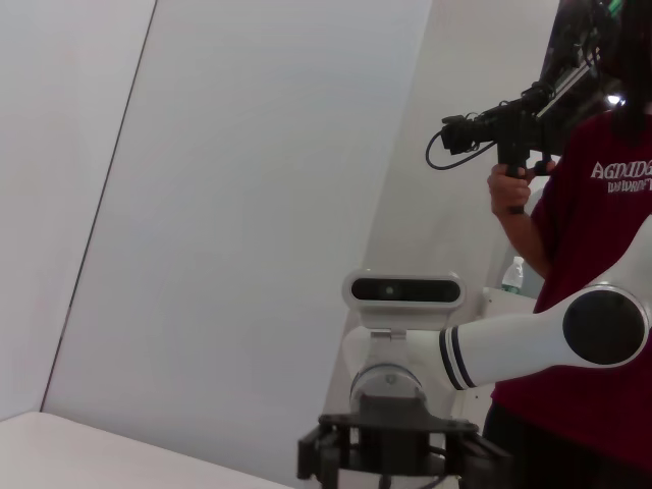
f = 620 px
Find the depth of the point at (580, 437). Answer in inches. 38.1 inches
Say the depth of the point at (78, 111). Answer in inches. 31.4 inches
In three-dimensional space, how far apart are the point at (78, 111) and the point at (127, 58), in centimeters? 14.1 centimeters
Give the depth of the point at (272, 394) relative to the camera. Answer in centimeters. 91.6 centimeters
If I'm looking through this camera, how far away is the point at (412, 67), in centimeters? 96.2 centimeters
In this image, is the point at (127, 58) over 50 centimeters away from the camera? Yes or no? Yes
